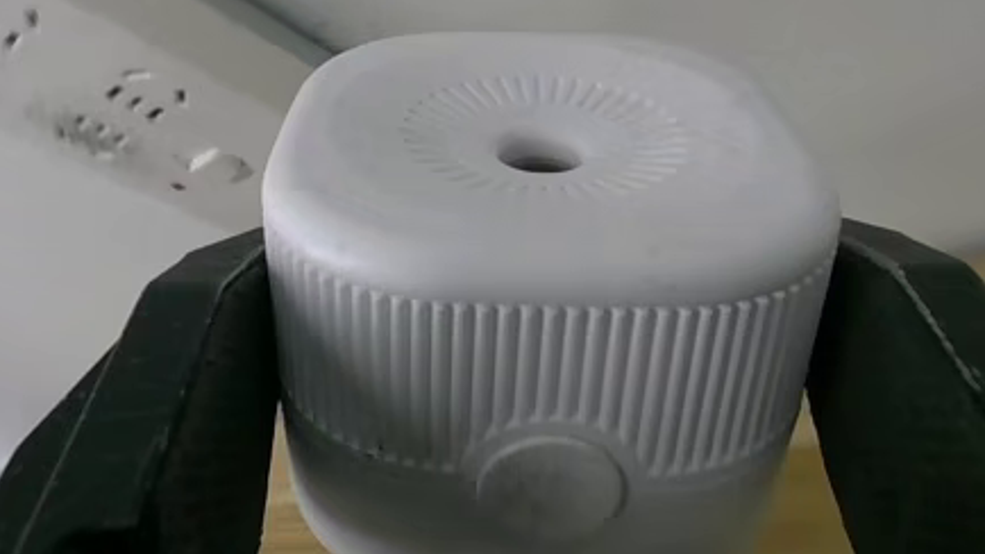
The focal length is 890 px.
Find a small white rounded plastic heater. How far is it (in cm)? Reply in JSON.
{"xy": [550, 294], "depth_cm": 7.1}
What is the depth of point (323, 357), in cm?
7.9
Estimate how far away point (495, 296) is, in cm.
7.1
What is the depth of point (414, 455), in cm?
7.8
